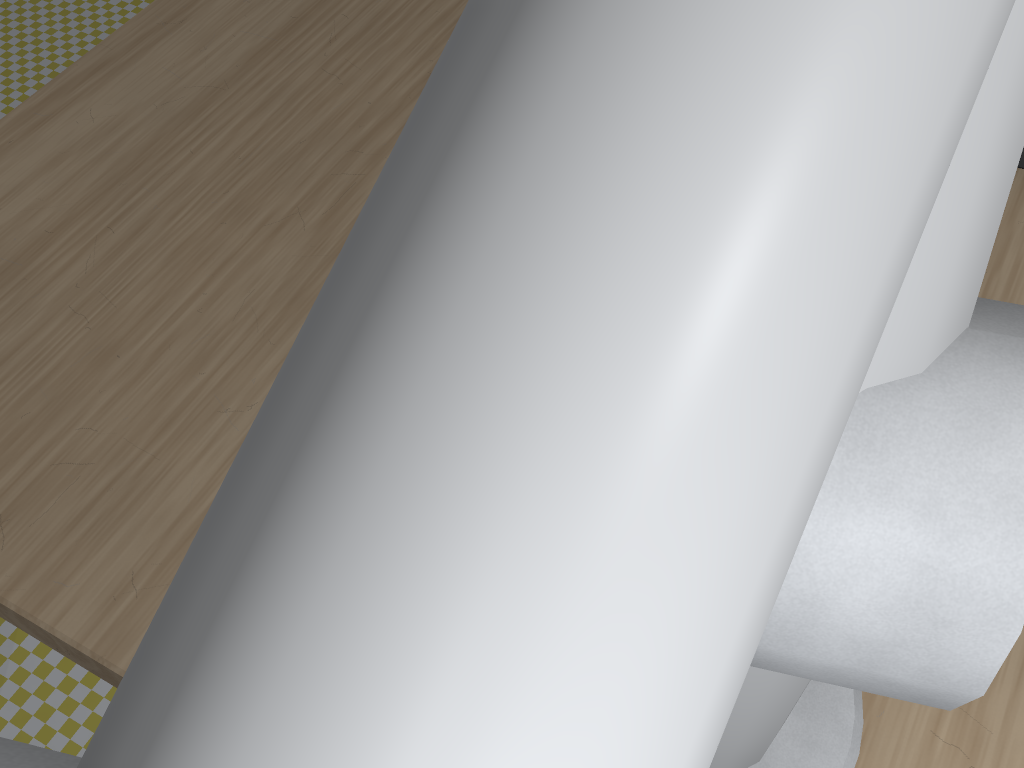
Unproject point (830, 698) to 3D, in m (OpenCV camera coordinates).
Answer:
(0.110, 0.108, 0.377)

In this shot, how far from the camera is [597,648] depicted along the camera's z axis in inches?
4.66

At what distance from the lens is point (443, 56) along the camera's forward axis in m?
0.155

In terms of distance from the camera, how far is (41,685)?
4.454 ft

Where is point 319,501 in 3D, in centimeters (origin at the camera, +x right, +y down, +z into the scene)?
(-2.2, 1.3, 12.4)

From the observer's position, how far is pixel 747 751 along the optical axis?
342 mm

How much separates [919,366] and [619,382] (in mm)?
128

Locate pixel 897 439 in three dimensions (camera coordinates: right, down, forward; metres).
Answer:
(0.078, 0.011, 0.222)

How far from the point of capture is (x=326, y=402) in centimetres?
13.0

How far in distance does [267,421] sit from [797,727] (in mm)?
286

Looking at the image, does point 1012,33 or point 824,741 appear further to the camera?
point 824,741

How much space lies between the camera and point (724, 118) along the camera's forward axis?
0.417 ft

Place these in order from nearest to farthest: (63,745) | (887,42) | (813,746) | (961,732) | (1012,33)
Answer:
(887,42) → (1012,33) → (813,746) → (961,732) → (63,745)

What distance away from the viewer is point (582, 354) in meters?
0.121

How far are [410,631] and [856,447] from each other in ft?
0.441

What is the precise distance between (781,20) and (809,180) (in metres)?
0.019

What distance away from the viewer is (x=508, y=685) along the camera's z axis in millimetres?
115

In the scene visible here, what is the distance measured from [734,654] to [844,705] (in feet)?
0.881

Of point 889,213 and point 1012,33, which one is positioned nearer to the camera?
point 889,213

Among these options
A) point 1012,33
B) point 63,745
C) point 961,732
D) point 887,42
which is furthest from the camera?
point 63,745

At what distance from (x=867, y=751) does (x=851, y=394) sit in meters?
0.299

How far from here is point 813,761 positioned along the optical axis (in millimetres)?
364
